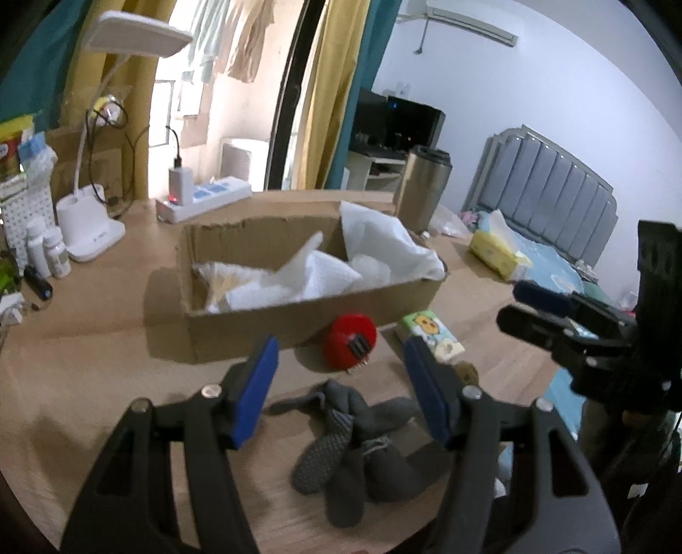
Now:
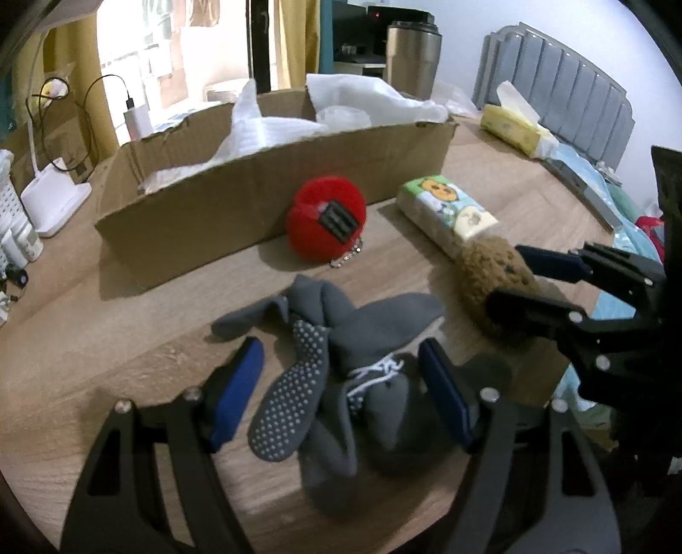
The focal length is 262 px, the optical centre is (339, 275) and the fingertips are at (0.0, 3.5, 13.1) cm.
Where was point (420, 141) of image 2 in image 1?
[420, 289]
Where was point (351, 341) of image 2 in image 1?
[365, 424]
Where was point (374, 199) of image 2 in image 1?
[380, 324]
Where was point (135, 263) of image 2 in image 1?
[206, 346]
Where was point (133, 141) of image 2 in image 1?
[195, 225]
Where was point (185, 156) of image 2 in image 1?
[238, 254]
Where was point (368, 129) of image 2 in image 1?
[389, 286]
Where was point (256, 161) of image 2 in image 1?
[317, 303]
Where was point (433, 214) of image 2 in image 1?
[420, 343]
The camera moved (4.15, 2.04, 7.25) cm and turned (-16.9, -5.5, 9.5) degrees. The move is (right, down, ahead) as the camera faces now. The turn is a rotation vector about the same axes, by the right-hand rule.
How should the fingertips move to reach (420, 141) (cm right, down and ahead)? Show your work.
In image 1: (420, 289)
Lens distortion: too large to triangulate
Depth by eye ≈ 16.0 cm
Right of the camera ≈ 5.6 cm
Down from the camera ≈ -9.4 cm
Offset = (right, down, depth) - fingertips = (5.6, -9.4, 16.0) - (0.0, 3.5, 13.1) = (5.6, -12.9, 2.9) cm
Between the fingers? no
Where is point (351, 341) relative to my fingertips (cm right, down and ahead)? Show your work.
In image 1: (365, 424)
Lens distortion: too large to triangulate
Depth by eye ≈ 10.2 cm
Right of the camera = (x - centre x) × depth / focal length = (351 - 339) × 10.2 / 262 = 0.5 cm
Down from the camera = (y - centre y) × depth / focal length = (341 - 275) × 10.2 / 262 = 2.6 cm
Offset = (right, down, depth) - fingertips = (0.5, 2.6, 10.2) - (0.0, 3.5, 13.1) = (0.5, -0.9, -2.9) cm
Between the fingers? maybe
